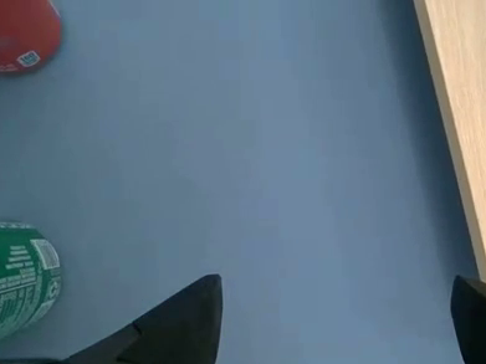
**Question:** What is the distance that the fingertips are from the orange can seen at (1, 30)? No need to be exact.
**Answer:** 9 inches.

